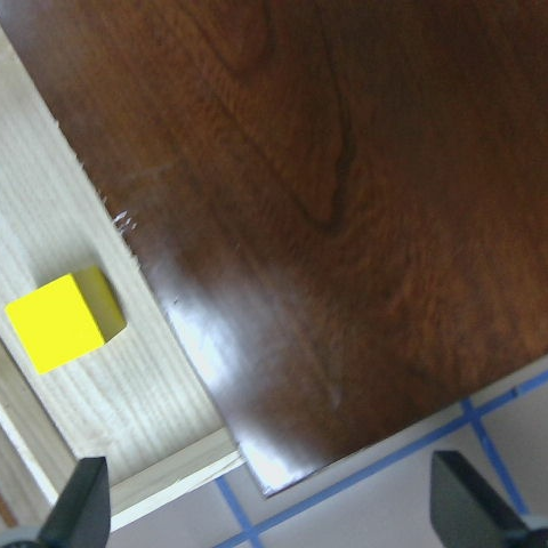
fingertips—the block distance?
=> 0.216 metres
